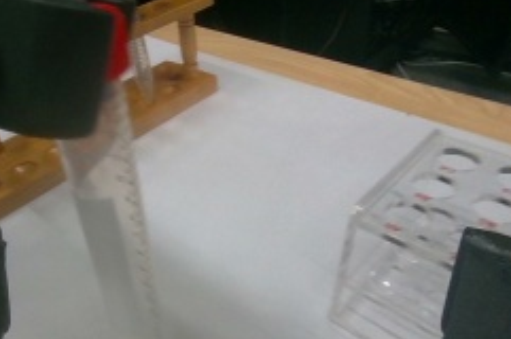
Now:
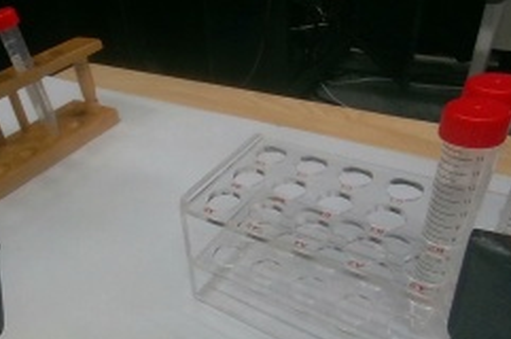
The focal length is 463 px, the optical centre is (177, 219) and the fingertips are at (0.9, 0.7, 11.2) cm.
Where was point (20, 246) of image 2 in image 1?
[113, 225]
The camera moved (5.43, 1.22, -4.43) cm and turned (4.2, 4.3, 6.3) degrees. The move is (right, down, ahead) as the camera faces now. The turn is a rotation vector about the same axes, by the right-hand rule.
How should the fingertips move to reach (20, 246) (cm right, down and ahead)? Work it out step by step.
Same point in image 1: (113, 225)
Lens distortion: small
With the camera's turn undone = (113, 225) rotated by (-4.2, -4.3, -6.3) degrees = (80, 268)
Disparity in x = 80 - 20 = 60 px
Pixels from centre = 80 - 177 = -97 px
Depth = (focal length * move right - pixels from centre * move ahead) / disparity = (463 * 5.43 - (-97) * (-4.43)) / 60 = (2514.09 - 429.71) / 60 = 2084.38 / 60 = 34.7 cm
Right of the camera = (x - centre x) * depth / focal length = (20 - 177) * 34.7 / 463 = -11.8 cm
Down from the camera = (y - centre y) * depth / focal length = (246 - 219) * 34.7 / 463 = 2.0 cm
From the fingertips = (right, down, depth) - fingertips = (-11.8, 2.0, 34.7) - (0.9, 0.7, 11.2) = (-12.7, 1.3, 23.5) cm
Is that point where the fingertips would close? no
